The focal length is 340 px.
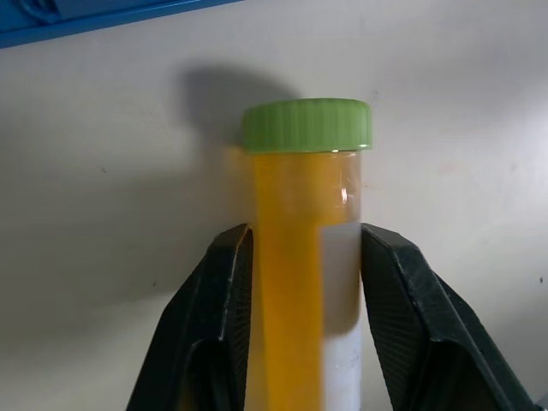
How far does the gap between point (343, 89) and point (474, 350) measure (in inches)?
3.16

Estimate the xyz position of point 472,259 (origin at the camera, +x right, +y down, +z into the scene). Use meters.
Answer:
(0.084, 0.023, 0.143)

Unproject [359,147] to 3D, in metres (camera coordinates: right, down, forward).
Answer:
(0.023, -0.016, 0.092)

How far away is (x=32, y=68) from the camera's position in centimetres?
7.6

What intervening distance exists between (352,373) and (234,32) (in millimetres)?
106

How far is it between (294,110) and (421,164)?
0.06m

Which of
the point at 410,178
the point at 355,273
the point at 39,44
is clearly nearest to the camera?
the point at 39,44

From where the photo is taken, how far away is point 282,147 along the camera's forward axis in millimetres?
89

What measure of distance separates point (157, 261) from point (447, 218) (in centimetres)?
11.0

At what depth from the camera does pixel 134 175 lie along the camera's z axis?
0.09 m

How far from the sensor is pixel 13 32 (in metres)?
0.07

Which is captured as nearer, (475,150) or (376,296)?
(376,296)

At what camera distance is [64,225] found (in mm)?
83

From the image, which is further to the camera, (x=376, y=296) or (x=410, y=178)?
(x=410, y=178)

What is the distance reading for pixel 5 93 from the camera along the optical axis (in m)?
0.07

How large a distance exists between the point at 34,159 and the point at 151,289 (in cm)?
4.3

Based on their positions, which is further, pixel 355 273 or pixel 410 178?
pixel 410 178

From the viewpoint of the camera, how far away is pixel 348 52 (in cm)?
10.8

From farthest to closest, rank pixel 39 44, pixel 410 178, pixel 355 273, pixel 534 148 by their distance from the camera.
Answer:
pixel 534 148
pixel 410 178
pixel 355 273
pixel 39 44

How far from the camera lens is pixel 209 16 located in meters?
0.09

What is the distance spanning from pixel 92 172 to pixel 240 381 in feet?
0.20

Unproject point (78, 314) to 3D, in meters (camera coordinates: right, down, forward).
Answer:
(-0.051, 0.028, 0.087)

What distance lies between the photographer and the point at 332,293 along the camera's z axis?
0.305 feet
